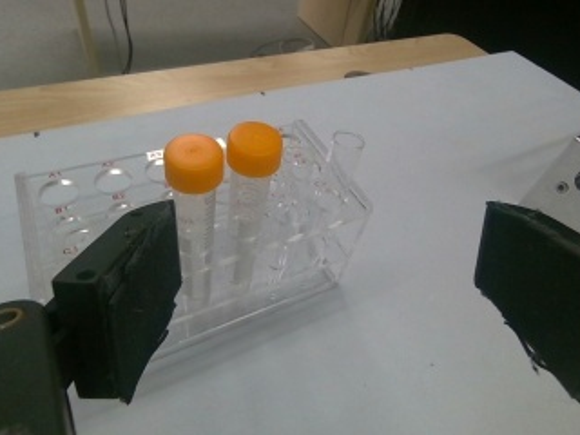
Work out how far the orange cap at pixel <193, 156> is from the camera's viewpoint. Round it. 0.14 m.
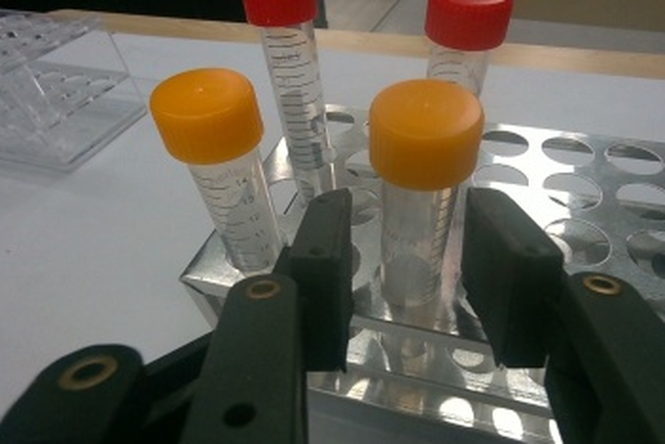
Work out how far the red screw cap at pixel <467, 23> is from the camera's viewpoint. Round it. 0.10 m.
